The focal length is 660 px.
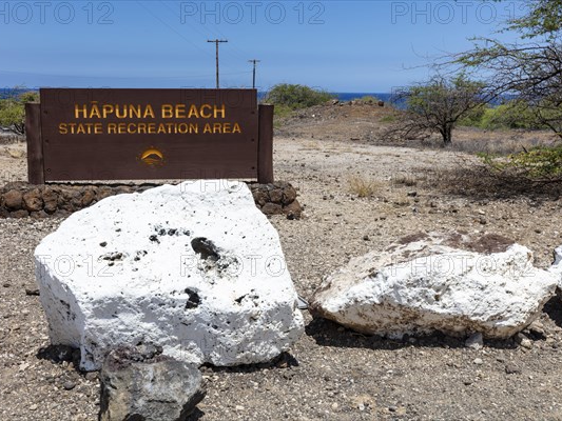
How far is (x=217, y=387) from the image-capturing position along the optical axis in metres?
4.19

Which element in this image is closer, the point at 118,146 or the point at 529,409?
the point at 529,409

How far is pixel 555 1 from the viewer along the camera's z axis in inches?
442

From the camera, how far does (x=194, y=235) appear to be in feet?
15.5

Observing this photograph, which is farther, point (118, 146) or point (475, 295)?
point (118, 146)

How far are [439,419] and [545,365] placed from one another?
123cm

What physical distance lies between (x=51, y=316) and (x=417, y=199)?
6.98 meters

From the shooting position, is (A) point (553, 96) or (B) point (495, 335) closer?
(B) point (495, 335)

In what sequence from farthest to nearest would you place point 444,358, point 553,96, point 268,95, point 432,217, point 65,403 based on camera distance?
point 268,95, point 553,96, point 432,217, point 444,358, point 65,403

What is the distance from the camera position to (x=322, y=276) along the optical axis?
6553mm

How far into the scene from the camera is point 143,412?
3.49 meters

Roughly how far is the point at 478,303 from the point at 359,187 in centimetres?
600

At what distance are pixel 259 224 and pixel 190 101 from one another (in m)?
4.60

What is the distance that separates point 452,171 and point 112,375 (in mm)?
11089

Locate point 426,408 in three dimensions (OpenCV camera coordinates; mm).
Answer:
(886, 1210, 4012)

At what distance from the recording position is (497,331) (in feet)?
15.8

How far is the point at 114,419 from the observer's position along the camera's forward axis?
3.45 meters

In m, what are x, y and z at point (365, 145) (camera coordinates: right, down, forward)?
(2.78, -2.14, 21.75)

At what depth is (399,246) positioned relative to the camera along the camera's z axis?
5.41m

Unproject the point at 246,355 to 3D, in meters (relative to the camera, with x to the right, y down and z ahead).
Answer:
(-0.23, 0.95, 4.33)

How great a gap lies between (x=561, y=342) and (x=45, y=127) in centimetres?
705

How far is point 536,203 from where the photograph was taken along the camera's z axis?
9868 mm

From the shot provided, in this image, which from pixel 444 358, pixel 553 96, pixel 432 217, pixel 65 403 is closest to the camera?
pixel 65 403
